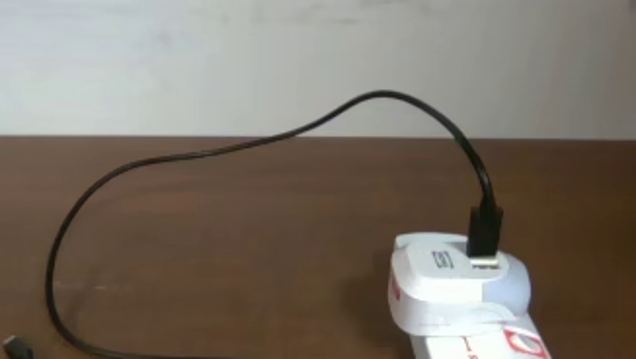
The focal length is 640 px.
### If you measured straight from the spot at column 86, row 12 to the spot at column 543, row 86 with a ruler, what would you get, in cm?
42.8

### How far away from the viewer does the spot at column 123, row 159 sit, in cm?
56.9

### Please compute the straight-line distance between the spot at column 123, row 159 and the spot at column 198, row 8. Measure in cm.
15.2

